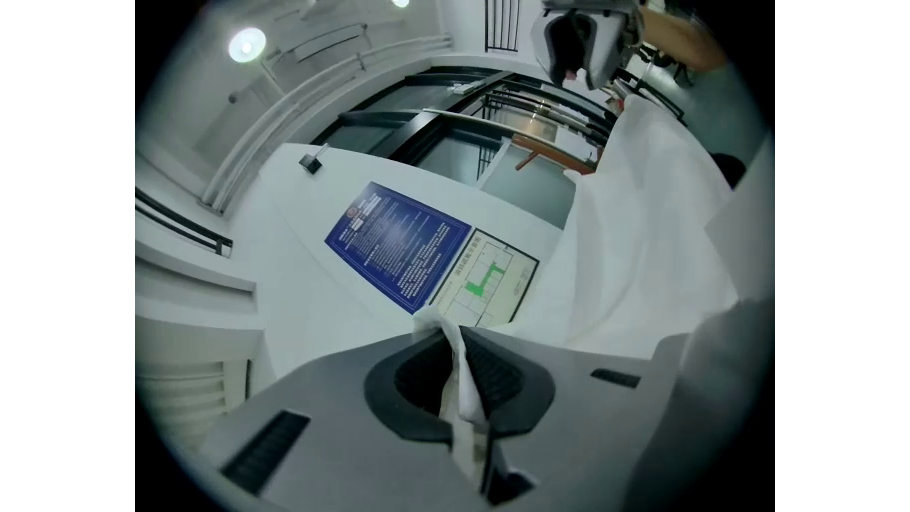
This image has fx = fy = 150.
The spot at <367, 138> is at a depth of 148 centimetres.
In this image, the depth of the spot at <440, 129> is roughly 119 centimetres.
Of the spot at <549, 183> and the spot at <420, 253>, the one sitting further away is the spot at <549, 183>.
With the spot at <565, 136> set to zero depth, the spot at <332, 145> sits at 47 centimetres.
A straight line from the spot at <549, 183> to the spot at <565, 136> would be 78 centimetres long.
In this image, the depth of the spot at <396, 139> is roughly 101 centimetres.
